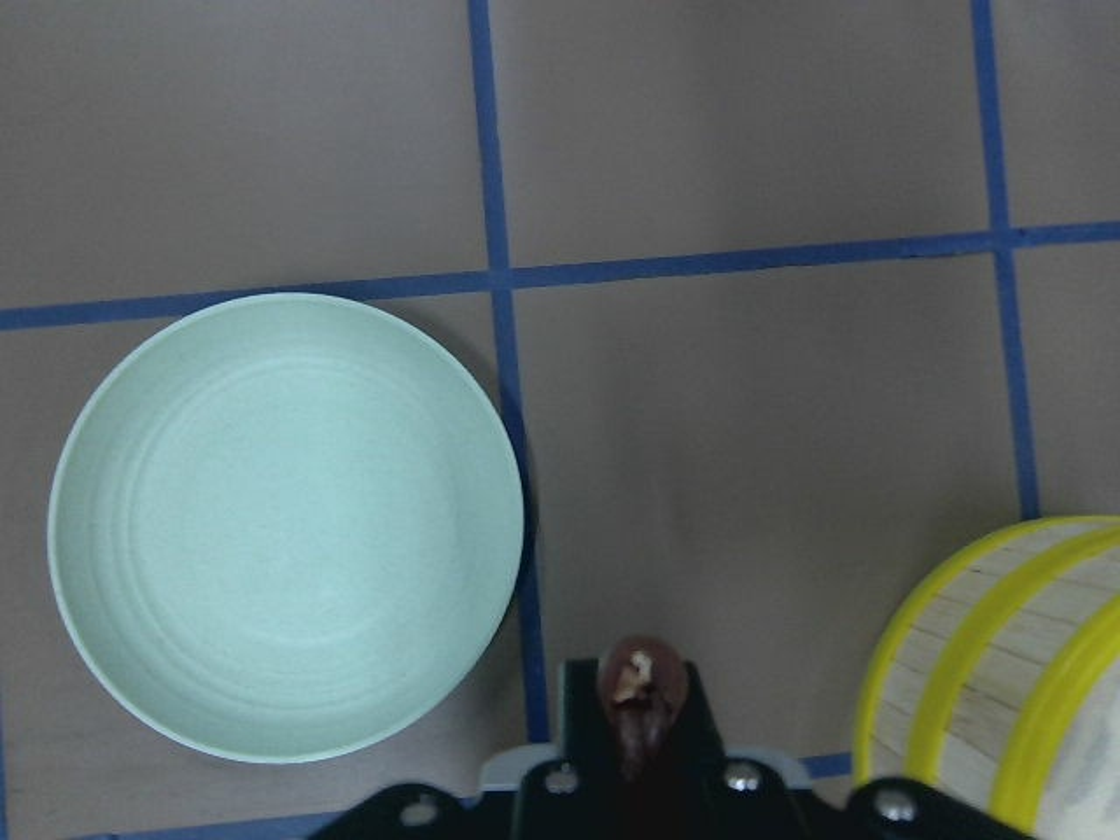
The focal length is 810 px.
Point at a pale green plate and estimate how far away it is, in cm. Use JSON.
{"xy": [286, 525], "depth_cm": 36.9}
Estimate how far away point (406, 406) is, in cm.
37.4
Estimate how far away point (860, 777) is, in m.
0.37
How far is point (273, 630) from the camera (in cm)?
36.5
